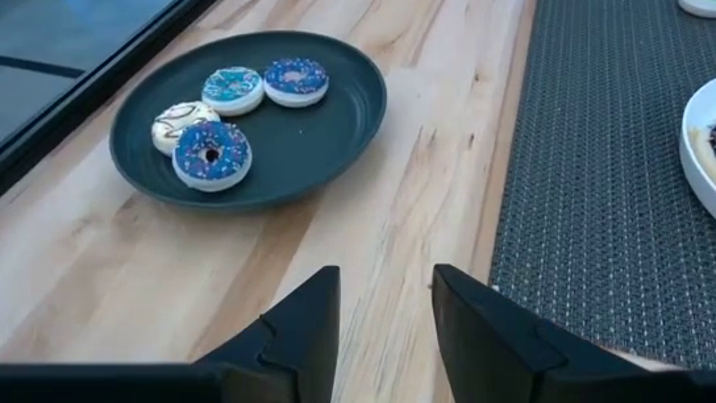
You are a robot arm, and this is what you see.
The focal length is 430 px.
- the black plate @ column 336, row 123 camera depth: 31.2 centimeters.
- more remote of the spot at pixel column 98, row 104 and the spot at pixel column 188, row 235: The spot at pixel column 98, row 104.
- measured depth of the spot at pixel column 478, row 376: 7.6 centimeters.
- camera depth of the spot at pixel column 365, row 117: 30.6 centimeters.
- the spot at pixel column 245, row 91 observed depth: 31.9 centimeters.
